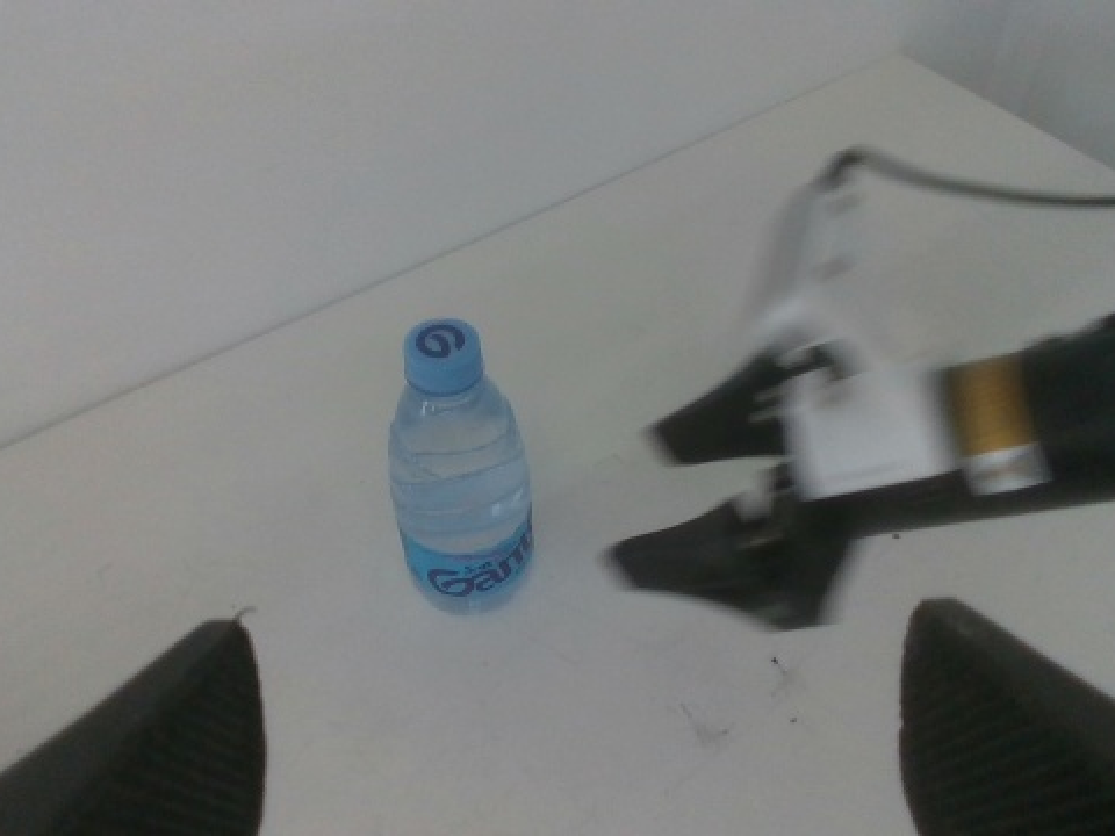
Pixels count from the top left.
**If your backpack had only a little room left, which would be harder to squeeze in: the bottle near 461,479 or the blue cap near 444,358?**
the bottle

**If a claw at its widest opening fit the bottle near 461,479 with no room to spare, could it pick up the blue cap near 444,358?**
yes

